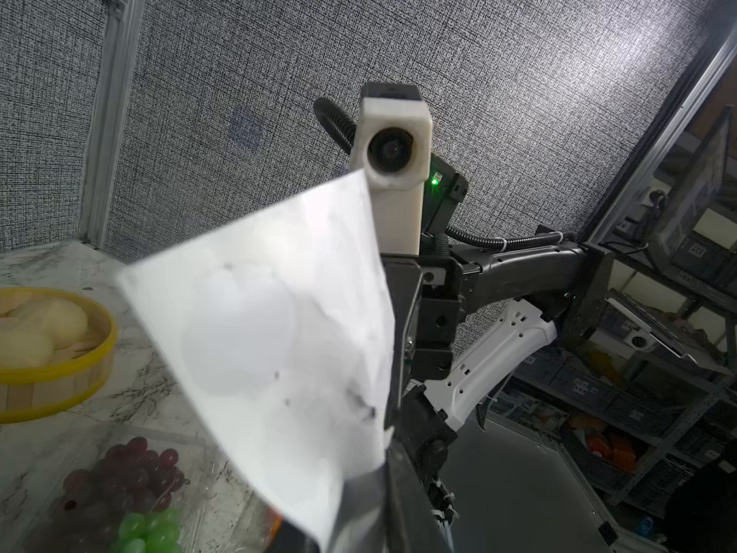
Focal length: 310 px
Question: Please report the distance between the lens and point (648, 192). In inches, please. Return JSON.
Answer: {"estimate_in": 25.2}

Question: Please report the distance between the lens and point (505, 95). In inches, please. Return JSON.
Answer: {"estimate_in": 24.1}

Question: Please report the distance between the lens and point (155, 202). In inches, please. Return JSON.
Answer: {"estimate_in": 26.0}

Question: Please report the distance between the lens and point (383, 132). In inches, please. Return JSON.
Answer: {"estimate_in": 5.2}

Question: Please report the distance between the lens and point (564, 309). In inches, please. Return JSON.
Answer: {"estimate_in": 16.5}

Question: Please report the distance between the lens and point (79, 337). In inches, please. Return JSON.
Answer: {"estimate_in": 15.2}

